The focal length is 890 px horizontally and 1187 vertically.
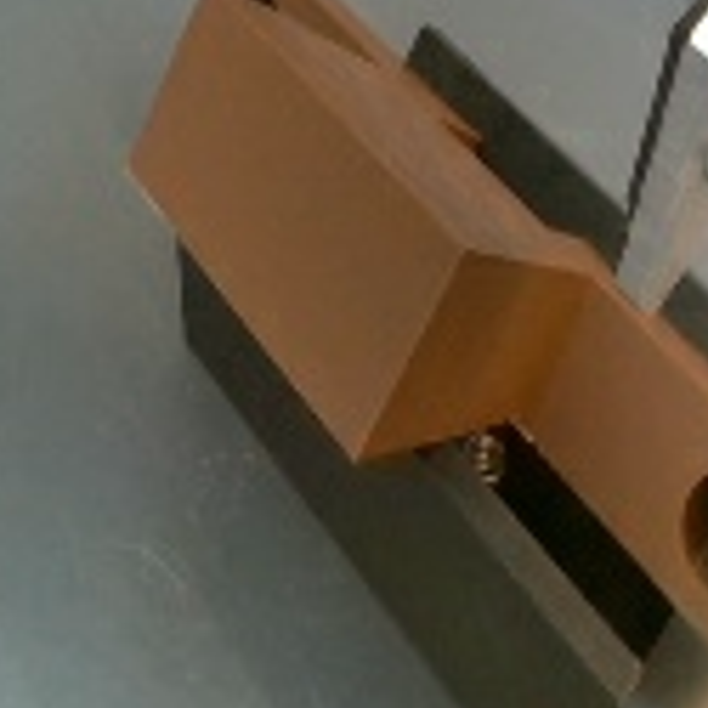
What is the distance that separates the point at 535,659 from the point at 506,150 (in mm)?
103

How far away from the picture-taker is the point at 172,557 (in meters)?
0.20

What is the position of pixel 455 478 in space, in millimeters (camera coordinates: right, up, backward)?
(19, -17, -162)

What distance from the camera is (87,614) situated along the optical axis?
196 millimetres

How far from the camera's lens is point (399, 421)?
14.1 centimetres

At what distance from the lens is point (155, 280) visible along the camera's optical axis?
0.780ft

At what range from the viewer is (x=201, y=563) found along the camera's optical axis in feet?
0.67

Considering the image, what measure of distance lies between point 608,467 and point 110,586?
0.356 feet

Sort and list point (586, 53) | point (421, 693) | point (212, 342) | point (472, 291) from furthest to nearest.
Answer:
point (586, 53) → point (212, 342) → point (421, 693) → point (472, 291)

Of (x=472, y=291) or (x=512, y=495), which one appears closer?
(x=472, y=291)

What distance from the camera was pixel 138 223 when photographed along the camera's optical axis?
9.66 inches

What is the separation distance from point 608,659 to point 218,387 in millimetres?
111

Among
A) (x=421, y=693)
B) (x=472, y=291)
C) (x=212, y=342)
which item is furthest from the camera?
(x=212, y=342)

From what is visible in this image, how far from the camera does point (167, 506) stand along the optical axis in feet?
0.69

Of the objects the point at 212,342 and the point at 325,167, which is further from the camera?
the point at 212,342

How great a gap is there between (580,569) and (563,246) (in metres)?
0.06

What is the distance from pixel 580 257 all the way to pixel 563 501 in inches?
1.83

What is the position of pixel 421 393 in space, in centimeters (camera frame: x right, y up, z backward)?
(1.1, -0.4, -14.1)

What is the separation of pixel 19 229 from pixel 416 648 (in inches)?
5.26

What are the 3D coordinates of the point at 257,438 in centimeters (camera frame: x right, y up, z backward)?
(-2.3, -1.5, -21.9)

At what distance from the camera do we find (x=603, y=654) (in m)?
0.15

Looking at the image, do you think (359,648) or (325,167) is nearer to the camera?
(325,167)

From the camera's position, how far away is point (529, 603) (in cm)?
15.5
